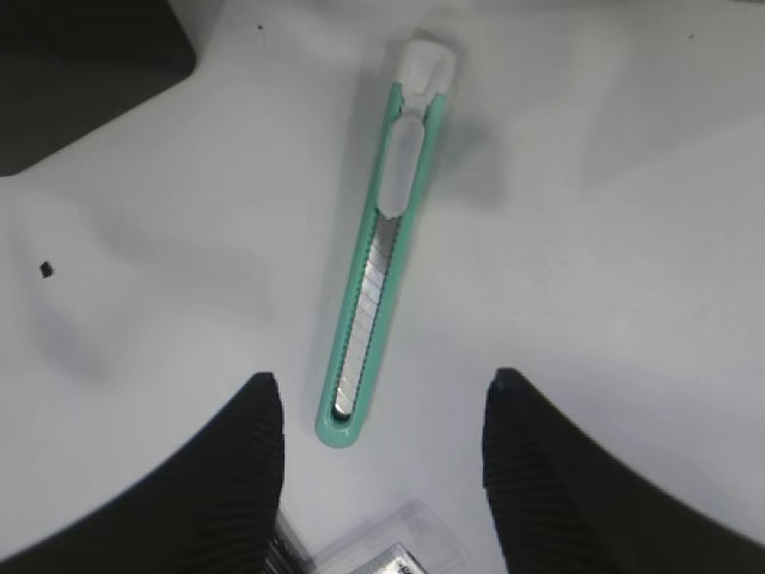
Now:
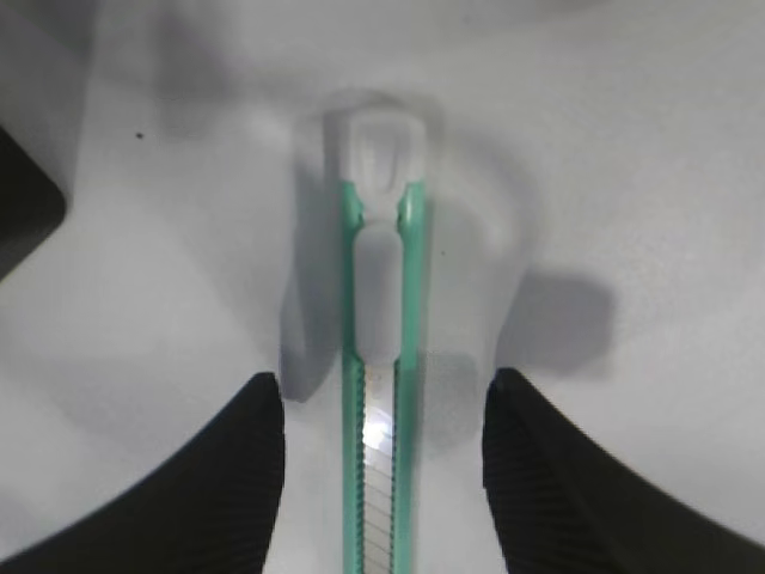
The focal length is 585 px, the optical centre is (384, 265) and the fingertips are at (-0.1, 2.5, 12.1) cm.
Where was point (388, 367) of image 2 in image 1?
[393, 220]
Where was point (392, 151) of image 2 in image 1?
[432, 67]
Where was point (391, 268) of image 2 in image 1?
[413, 148]
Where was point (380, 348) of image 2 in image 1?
[391, 205]
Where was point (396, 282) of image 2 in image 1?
[414, 159]
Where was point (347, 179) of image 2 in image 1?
[397, 82]
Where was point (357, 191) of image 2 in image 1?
[402, 91]
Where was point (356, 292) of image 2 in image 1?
[385, 161]
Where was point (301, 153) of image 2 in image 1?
[366, 65]
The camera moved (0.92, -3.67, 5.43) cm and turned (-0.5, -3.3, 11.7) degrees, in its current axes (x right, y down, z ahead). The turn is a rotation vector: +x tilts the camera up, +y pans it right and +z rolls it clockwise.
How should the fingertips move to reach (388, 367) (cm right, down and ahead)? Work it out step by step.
Same point in image 1: (393, 220)
Lens distortion: small
Without the rotation = (393, 220) rotated by (0.5, 3.3, -11.7) degrees = (417, 210)
Disparity in y = 210 − 367 = -157 px
Pixels from centre = 210 − 265 = -55 px
Depth = (focal length × move down − pixels from centre × move ahead) / disparity = (585 × (-3.67) − (-55) × 5.43) / (-157) = (-2146.95 − (-298.65)) / (-157) = -1848.3 / (-157) = 11.8 cm
Right of the camera = (x − centre x) × depth / focal length = (388 − 384) × 11.8 / 585 = 0.1 cm
Down from the camera = (y − centre y) × depth / focal length = (367 − 265) × 11.8 / 585 = 2.1 cm
From the fingertips = (right, down, depth) − fingertips = (0.1, 2.1, 11.8) − (-0.1, 2.5, 12.1) = (0.2, -0.4, -0.3) cm
Would the fingertips close on that exact spot? yes
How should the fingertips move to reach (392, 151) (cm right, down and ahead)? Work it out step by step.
Same point in image 1: (432, 67)
Lens distortion: small
Without the rotation = (432, 67) rotated by (0.5, 3.3, -11.7) degrees = (424, 51)
Disparity in y = 51 − 151 = -100 px
Pixels from centre = 51 − 265 = -214 px
Depth = (focal length × move down − pixels from centre × move ahead) / disparity = (585 × (-3.67) − (-214) × 5.43) / (-100) = (-2146.95 − (-1162.02)) / (-100) = -984.93 / (-100) = 9.8 cm
Right of the camera = (x − centre x) × depth / focal length = (392 − 384) × 9.8 / 585 = 0.1 cm
Down from the camera = (y − centre y) × depth / focal length = (151 − 265) × 9.8 / 585 = -1.9 cm
From the fingertips = (right, down, depth) − fingertips = (0.1, -1.9, 9.8) − (-0.1, 2.5, 12.1) = (0.2, -4.4, -2.3) cm
Would the fingertips close on that exact spot? no
